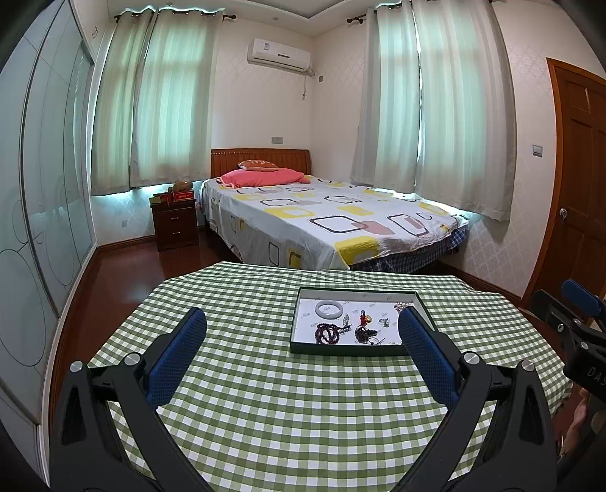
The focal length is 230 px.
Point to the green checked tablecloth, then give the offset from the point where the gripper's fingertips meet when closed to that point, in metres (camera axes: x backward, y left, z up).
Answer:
(303,397), offset (-0.204, -0.001, -0.226)

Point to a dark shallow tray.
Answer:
(299,307)

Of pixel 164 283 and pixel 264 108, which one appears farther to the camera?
pixel 264 108

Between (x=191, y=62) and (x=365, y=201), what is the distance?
7.690 feet

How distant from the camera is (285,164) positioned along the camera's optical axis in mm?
2908

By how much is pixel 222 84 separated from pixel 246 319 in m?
2.69

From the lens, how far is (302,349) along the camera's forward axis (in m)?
0.43

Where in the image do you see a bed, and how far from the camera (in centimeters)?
(326,220), 109.7 centimeters

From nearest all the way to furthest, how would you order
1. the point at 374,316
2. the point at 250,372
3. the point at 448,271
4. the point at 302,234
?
the point at 250,372 → the point at 374,316 → the point at 302,234 → the point at 448,271

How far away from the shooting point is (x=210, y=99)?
6.527ft

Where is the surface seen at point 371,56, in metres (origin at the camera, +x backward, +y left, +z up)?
(-1.759, -0.709, 1.960)

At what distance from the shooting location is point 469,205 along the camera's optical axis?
1.47 meters

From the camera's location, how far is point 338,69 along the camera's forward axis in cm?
229.4

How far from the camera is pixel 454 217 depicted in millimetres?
1535

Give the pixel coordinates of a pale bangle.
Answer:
(328, 309)

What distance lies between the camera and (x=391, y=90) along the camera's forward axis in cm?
176.3

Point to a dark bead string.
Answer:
(328, 334)

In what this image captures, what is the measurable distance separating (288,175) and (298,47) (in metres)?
1.94

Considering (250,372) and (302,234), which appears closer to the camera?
(250,372)

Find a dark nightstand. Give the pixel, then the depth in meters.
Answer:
[174, 220], 1.999 meters

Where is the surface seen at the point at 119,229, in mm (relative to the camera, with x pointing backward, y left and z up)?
(-1951, 1989, 164)

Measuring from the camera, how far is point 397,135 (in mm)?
1868

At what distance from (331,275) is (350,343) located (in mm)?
319
